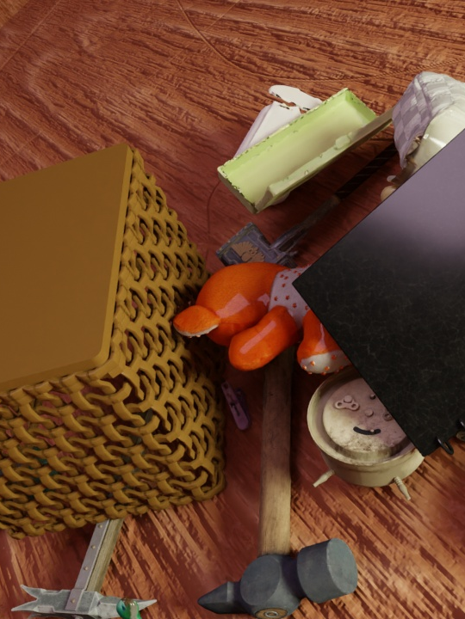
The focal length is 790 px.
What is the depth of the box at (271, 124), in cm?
93.4
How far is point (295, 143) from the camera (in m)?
0.815
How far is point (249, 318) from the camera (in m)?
0.633
